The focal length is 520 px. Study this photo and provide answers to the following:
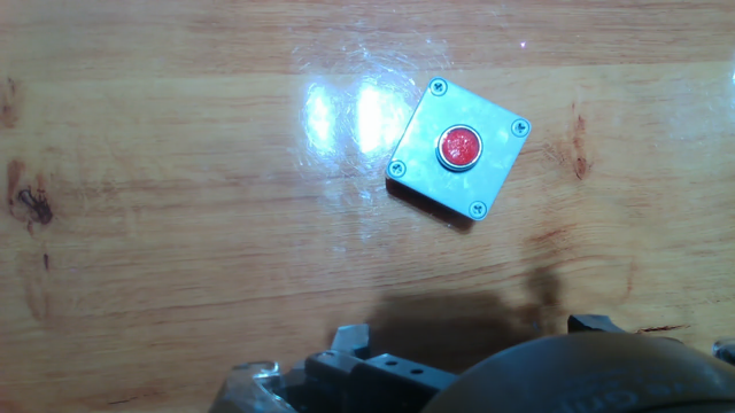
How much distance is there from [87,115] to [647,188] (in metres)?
0.46

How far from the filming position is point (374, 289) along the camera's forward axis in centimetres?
42.9

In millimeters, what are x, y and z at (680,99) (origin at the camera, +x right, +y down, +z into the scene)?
(248, -90, 424)

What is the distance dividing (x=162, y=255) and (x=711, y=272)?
45.0cm

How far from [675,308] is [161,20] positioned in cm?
48.1

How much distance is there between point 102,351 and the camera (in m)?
0.43

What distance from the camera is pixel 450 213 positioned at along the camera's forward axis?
0.43 metres

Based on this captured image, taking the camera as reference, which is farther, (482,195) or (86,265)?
(86,265)

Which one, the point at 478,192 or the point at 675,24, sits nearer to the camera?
the point at 478,192

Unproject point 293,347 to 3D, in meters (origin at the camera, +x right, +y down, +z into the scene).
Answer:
(-0.068, 0.114, 0.430)

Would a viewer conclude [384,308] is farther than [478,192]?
Yes

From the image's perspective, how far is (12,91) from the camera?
426mm

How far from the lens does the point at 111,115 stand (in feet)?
1.40

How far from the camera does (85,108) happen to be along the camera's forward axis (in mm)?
426

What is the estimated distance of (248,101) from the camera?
426mm

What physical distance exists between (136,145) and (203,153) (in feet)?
0.18

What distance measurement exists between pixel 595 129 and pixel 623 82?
4.4 centimetres

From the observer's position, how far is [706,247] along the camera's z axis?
1.400 feet

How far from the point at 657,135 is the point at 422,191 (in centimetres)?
22.0

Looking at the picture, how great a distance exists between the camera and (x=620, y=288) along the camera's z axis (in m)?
0.43

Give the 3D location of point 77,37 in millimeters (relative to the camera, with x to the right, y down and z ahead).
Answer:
(-243, -141, 425)
